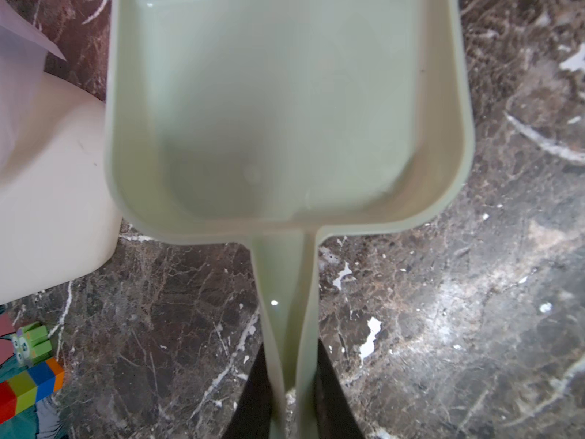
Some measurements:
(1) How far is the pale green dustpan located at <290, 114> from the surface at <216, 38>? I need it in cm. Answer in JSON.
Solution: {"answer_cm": 4.6}
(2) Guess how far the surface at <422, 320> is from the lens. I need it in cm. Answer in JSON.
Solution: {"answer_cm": 15.8}
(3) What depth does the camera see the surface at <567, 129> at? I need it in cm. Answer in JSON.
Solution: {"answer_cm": 12.0}
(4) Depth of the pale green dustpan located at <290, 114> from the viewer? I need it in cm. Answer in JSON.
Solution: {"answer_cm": 10.4}
